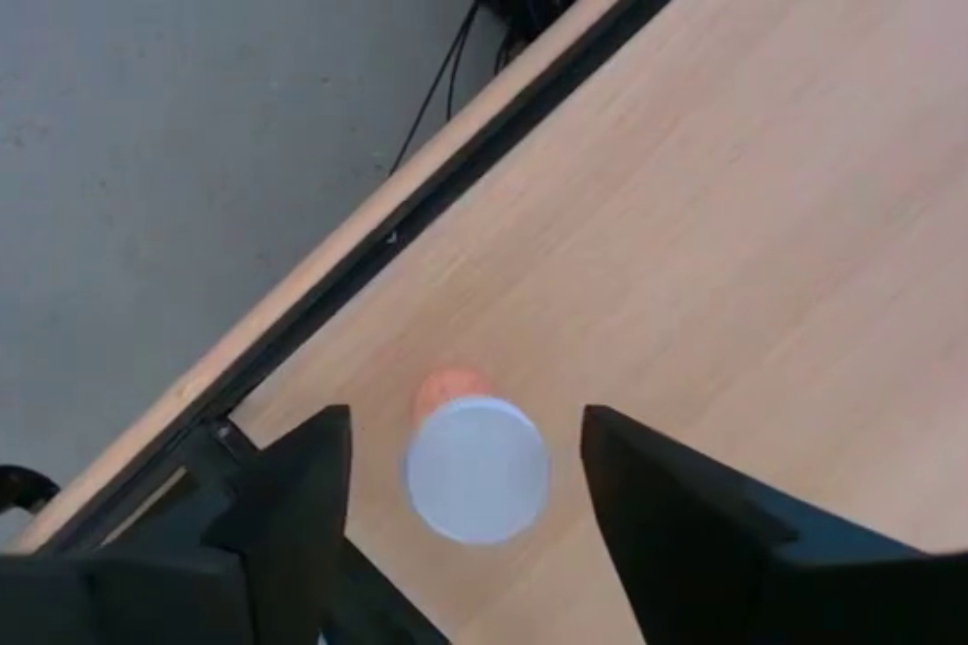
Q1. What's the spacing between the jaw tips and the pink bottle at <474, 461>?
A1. 0.9 centimeters

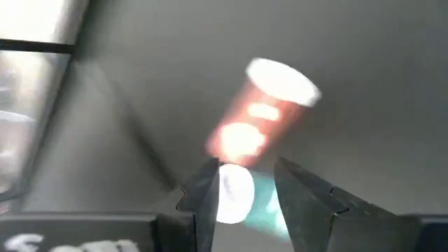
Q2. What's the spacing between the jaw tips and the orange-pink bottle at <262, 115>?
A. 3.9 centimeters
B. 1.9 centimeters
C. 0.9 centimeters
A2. A.

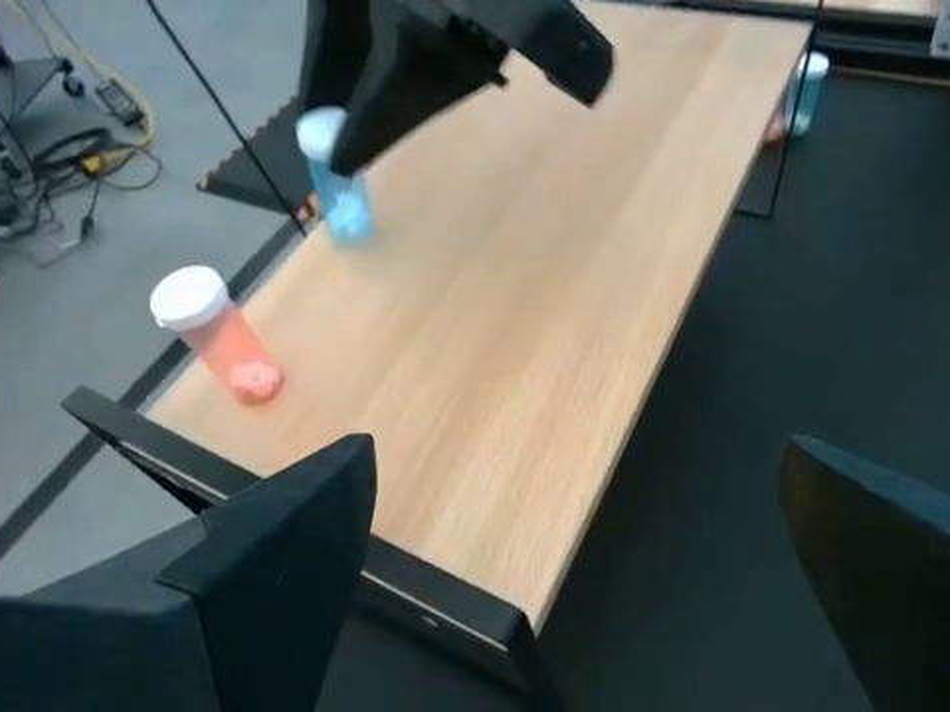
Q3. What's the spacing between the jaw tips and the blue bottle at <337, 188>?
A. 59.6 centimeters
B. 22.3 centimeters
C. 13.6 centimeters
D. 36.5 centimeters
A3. B.

